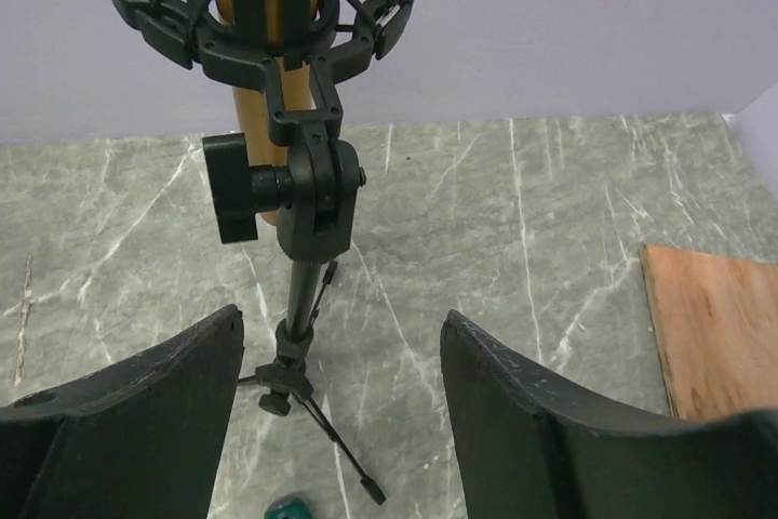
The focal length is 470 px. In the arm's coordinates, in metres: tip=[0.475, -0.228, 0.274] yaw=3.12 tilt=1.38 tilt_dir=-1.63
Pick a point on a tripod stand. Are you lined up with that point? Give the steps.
Tripod stand: pixel (306, 189)
Spot straight below the gripper: (287, 431)
Error right in the image ≈ -0.017 m, after correcting for the viewing angle (in raw pixels, the point is right of the landing spot)
Error up in the image ≈ 0.011 m
Image right, in the arm's axes = (cos(yaw), sin(yaw)) = (cos(3.12), sin(3.12)) = (-1.000, 0.022)
Image up, in the arm's axes = (-sin(yaw), cos(yaw)) = (-0.022, -1.000)
Move = error right · image right + error up · image up = -0.017 · (-1.000, 0.022) + 0.011 · (-0.022, -1.000) = (0.017, -0.011) m
New position = tip + move = (0.475, -0.228) + (0.017, -0.011) = (0.492, -0.239) m
Distance to move = √(0.017² + (-0.011)²) = 0.02025 m
Lined up (within 0.02 m)? 0.02025 ≥ 0.02, so no
